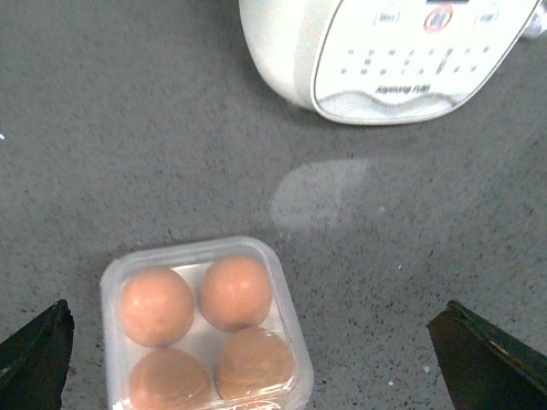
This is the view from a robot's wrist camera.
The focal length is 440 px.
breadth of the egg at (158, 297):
0.037 metres
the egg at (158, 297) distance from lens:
0.224 metres
